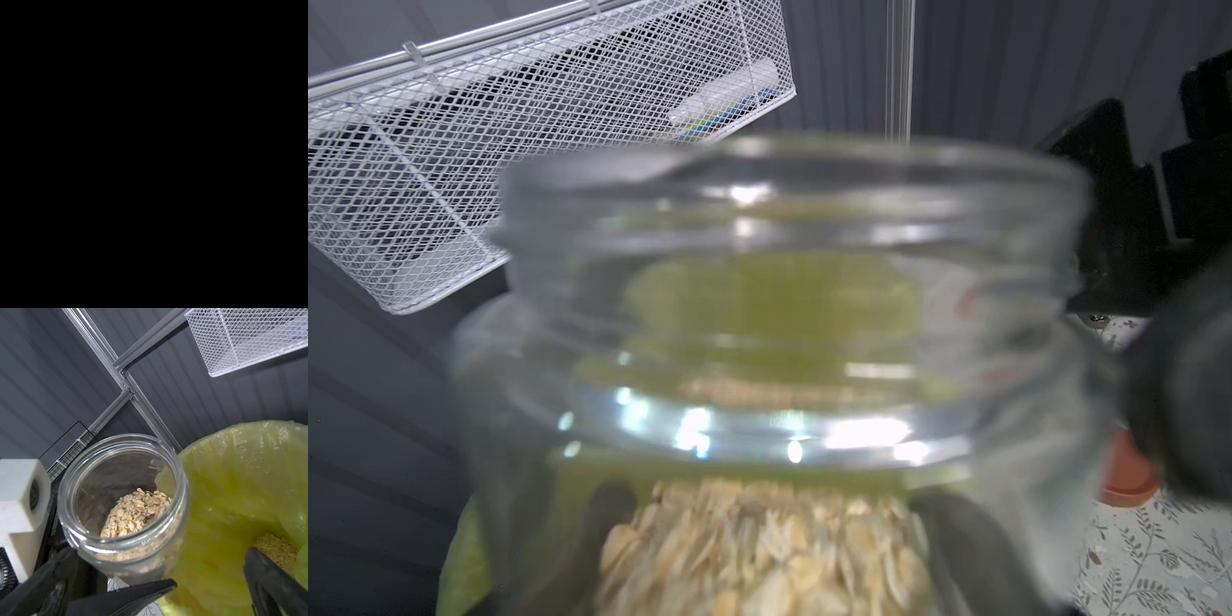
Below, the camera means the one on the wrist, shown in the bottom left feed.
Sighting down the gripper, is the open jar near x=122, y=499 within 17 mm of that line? No
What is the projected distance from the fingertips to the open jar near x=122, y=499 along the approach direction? Around 0.06 m to go.
